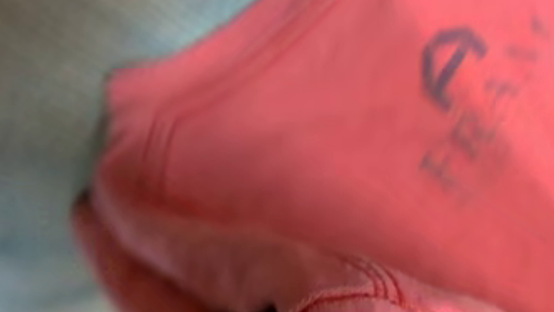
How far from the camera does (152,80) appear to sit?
0.211m

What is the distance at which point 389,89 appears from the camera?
0.237 m

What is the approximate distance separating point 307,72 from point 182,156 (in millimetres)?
61

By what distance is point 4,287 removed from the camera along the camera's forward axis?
0.212m

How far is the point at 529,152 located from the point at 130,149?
0.626 feet

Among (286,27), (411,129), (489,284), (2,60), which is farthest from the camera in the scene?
(489,284)

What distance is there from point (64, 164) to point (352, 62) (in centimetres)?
12.1

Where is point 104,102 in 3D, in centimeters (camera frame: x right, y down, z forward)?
(-6.3, -2.0, 20.8)

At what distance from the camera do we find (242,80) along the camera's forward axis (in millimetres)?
221

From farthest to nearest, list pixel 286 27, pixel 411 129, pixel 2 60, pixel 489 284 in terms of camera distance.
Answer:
pixel 489 284 → pixel 411 129 → pixel 286 27 → pixel 2 60

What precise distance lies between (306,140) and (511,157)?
0.110 metres

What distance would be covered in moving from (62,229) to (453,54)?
0.180 m

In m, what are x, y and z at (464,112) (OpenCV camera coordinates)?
(0.089, -0.021, 0.250)

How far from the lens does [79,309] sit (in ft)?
0.725

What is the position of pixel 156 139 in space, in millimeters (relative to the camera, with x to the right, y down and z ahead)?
(-46, -6, 216)

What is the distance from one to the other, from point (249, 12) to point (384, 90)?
6.8 cm

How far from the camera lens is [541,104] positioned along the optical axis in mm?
260

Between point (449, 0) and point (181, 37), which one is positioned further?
point (449, 0)

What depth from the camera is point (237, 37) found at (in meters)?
0.216

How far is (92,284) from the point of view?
8.67 inches

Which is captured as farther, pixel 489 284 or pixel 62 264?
pixel 489 284

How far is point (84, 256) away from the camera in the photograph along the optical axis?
217mm

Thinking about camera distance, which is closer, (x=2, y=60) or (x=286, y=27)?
(x=2, y=60)
